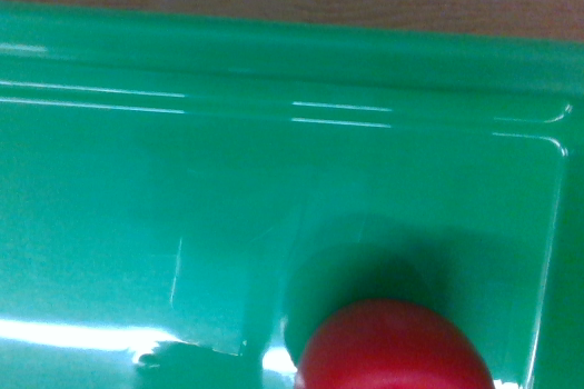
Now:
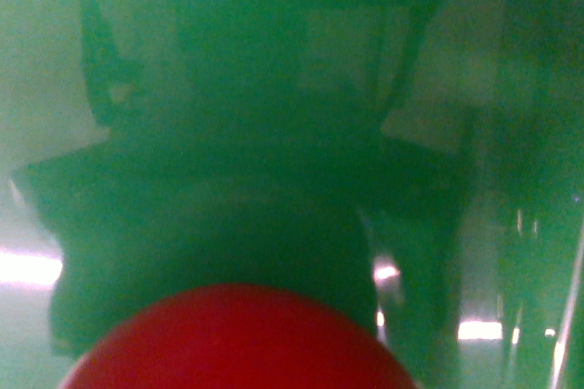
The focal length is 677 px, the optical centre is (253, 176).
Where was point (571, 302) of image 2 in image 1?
[538, 314]
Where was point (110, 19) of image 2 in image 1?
[321, 178]
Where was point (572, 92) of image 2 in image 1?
[533, 212]
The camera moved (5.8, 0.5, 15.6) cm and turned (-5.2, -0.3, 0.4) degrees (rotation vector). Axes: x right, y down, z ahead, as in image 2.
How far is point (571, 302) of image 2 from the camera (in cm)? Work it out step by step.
Match in image 1: (538, 314)
Lens distortion: small
Corrected for the turn = (538, 314) rotated by (5.2, 0.3, -0.4) degrees = (539, 249)
Parallax in y = 249 - 302 = -53 px
Pixels from centre = 249 - 176 = 73 px
Depth = (focal length * move down - pixels from centre * move ahead) / parallax = (677 * 0.5 - 73 * 15.6) / (-53) = (338.5 - 1138.8) / (-53) = -800.3 / (-53) = 15.1 cm
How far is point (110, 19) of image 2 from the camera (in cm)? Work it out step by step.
Match in image 1: (321, 178)
Lens distortion: small
Corrected for the turn = (321, 178) rotated by (5.2, 0.3, -0.4) degrees = (325, 116)
Parallax in x = 325 - 110 = 215 px
Pixels from centre = 325 - 253 = 72 px
Depth = (focal length * move right - pixels from centre * move ahead) / parallax = (677 * 5.8 - 72 * 15.6) / 215 = (3926.6 - 1123.2) / 215 = 2803.4 / 215 = 13.0 cm
